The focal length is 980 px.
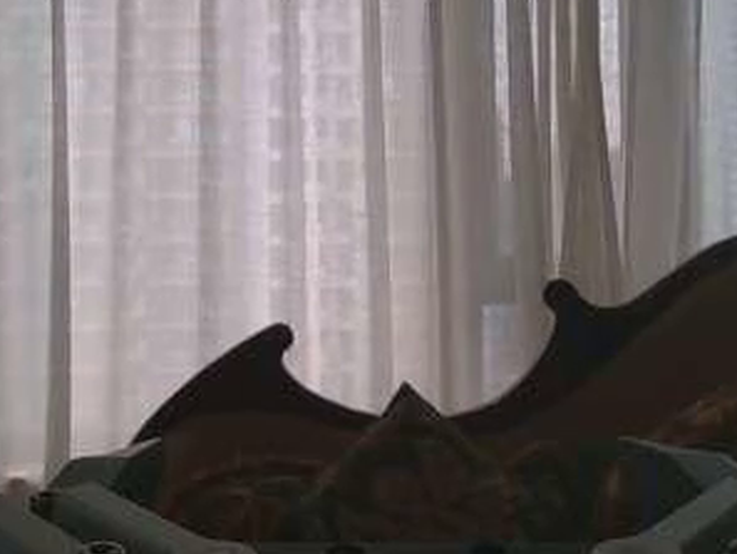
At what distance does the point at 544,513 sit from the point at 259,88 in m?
1.30

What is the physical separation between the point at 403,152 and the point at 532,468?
1016mm

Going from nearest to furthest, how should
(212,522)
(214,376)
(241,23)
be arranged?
1. (212,522)
2. (214,376)
3. (241,23)

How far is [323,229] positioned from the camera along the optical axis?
8.067 feet

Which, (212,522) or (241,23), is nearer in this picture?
(212,522)

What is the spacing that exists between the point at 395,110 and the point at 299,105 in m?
0.25

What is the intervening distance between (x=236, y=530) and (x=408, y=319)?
40.54 inches

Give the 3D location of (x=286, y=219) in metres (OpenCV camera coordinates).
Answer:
(-0.208, -0.147, 2.449)

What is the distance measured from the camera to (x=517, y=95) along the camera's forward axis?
8.179ft

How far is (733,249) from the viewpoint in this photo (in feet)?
6.34

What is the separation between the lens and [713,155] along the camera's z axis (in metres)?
2.58

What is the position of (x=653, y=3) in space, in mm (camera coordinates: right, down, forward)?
(750, -722, 2551)

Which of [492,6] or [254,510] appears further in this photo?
[492,6]

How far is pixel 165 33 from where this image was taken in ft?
7.89

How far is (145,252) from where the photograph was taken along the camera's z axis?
2.41m

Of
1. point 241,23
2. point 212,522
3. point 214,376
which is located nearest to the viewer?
point 212,522

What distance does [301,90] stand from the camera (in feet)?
8.02

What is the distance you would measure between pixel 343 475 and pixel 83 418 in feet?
3.52

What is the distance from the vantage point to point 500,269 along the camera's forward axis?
8.230ft

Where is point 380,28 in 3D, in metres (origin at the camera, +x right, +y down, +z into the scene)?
(0.030, -0.635, 2.460)

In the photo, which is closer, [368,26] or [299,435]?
[299,435]

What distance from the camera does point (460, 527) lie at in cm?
150.3

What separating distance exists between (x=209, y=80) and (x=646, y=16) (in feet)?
3.79
